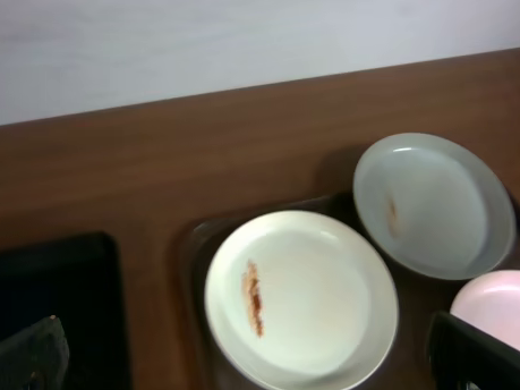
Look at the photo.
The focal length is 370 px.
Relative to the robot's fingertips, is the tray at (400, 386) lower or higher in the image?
The tray at (400, 386) is lower in the image.
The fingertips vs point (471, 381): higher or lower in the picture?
The fingertips are higher in the picture.
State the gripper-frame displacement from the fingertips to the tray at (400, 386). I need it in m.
It's 0.141 m right, 0.227 m down and 0.160 m forward.
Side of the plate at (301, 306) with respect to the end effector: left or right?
I'm going with right.
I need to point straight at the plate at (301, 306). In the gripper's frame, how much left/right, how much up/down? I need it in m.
The alignment correction needed for the plate at (301, 306) in gripper coordinates is 0.054 m right and 0.185 m down.
